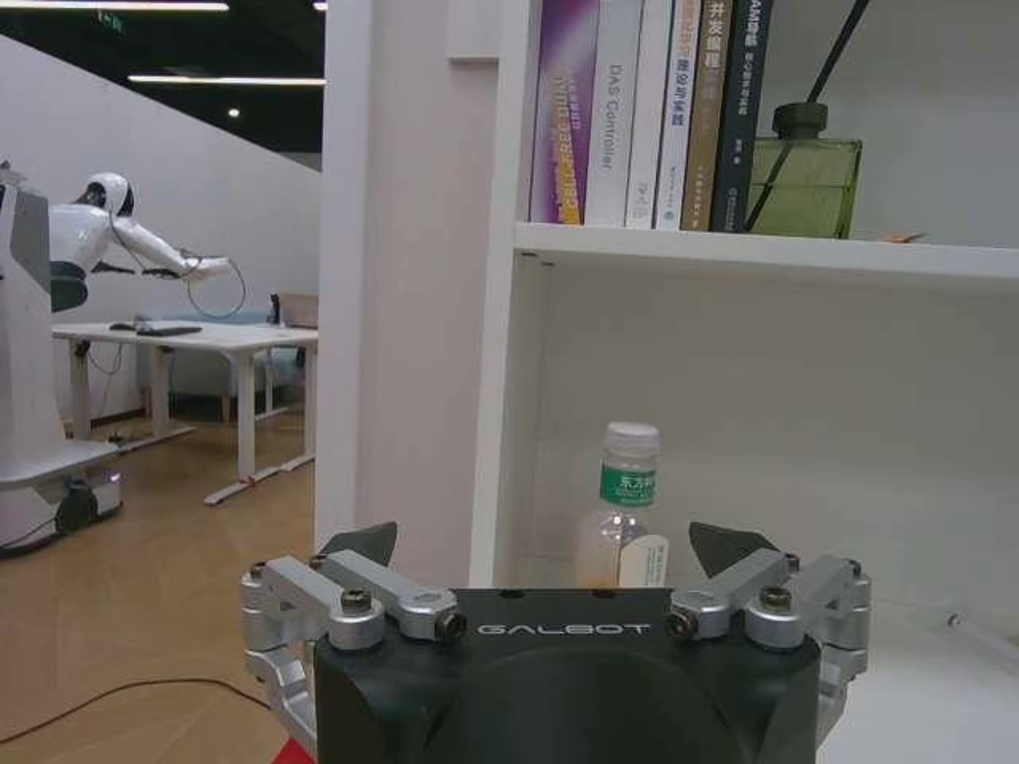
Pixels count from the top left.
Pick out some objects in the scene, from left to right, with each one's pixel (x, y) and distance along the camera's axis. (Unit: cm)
white shelf: [69, 456]; 240.0 cm
white desk: [238, 343]; 293.9 cm
book: [569, 27]; 46.1 cm
clear plastic bottle: [616, 546]; 45.8 cm
book: [620, 115]; 46.3 cm
book: [655, 34]; 44.7 cm
book: [677, 62]; 44.7 cm
book: [698, 156]; 45.3 cm
book: [728, 132]; 44.8 cm
white shelf: [787, 258]; 40.5 cm
green glass diffuser bottle: [803, 182]; 49.9 cm
white desk: [929, 693]; 50.7 cm

